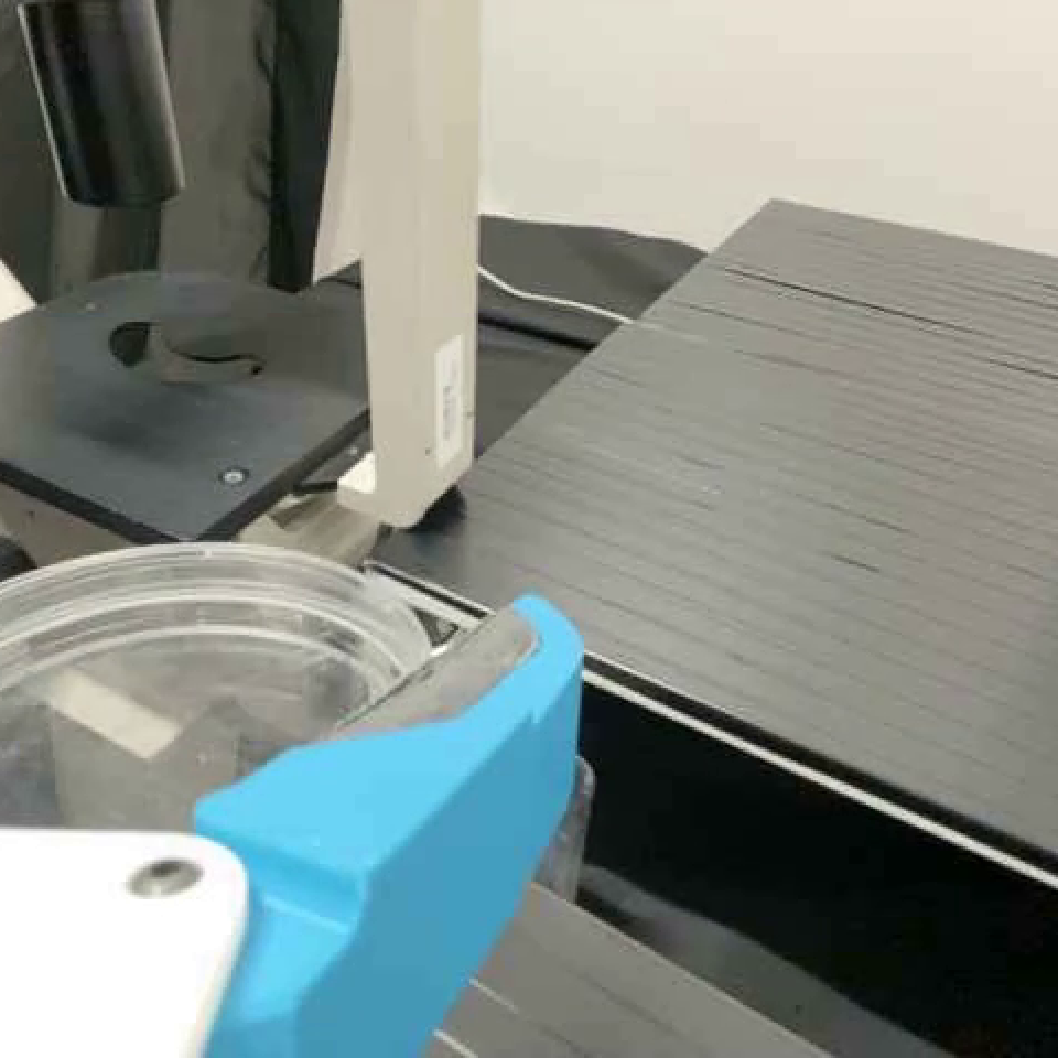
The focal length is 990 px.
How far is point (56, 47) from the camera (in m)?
0.374
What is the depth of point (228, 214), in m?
1.235
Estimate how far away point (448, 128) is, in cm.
31.1
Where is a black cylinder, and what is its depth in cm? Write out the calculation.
Position in the image: (93, 49)
Endpoints: (44, 110), (168, 90)
Size in pixels = √((168 − 44)² + (110 − 90)²) = 126 px
Physical size ≈ 4.8 cm
Depth = focal length × physical size / size in pixels = 990 × 4.8 / 126 = 37.7 cm
